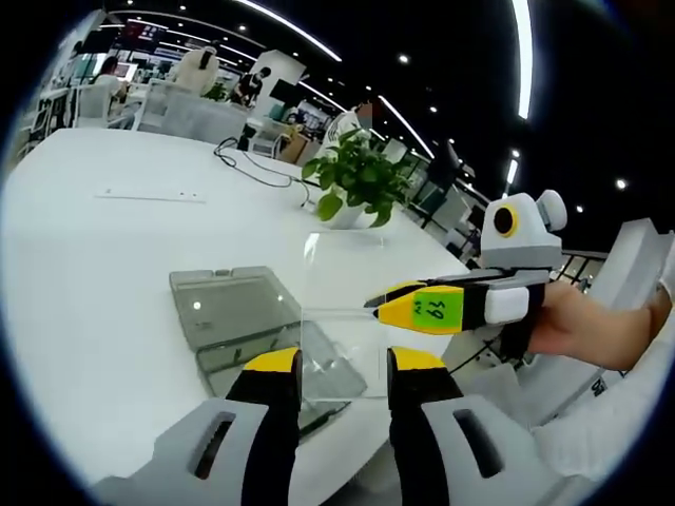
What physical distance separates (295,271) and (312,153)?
175.93 inches

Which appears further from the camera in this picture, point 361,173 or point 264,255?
point 361,173

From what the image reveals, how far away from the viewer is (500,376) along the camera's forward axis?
22.9cm

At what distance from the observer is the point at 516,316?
10.1cm

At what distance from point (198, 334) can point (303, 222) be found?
1.556 ft

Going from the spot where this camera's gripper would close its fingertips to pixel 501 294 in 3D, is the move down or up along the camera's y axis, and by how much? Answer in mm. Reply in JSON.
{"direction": "up", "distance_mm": 34}

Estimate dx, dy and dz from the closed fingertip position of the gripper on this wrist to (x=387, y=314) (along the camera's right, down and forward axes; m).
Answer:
(0.021, -0.025, 0.000)

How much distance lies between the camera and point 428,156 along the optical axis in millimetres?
4910

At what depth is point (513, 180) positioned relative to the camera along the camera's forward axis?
3.678 m

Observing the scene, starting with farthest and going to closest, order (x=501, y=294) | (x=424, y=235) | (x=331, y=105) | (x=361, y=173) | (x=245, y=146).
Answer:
(x=331, y=105), (x=245, y=146), (x=424, y=235), (x=361, y=173), (x=501, y=294)

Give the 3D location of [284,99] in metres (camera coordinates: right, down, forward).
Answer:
(-0.957, -2.498, 2.935)

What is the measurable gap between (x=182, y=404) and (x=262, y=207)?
0.518 m

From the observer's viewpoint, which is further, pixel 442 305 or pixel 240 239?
pixel 240 239

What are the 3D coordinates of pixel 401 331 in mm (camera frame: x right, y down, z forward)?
(123, 167, 434)

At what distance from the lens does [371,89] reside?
159.72 inches

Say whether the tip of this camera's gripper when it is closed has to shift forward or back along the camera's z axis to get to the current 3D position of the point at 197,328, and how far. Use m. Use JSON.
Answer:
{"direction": "forward", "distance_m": 0.076}

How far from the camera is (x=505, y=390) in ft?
0.645

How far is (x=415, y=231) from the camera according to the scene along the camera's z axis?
4.778 feet

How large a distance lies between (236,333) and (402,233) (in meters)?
1.087

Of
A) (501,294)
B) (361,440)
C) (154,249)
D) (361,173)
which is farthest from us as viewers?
(361,173)

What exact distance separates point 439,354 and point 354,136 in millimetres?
682

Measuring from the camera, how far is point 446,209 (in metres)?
5.041

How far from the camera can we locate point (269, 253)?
424mm

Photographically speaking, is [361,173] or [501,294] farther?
[361,173]

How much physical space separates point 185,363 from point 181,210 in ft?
1.071

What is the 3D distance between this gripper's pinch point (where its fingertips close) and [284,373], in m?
0.047

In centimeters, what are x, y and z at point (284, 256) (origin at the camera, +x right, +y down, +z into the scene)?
(-11.8, 0.9, 44.1)
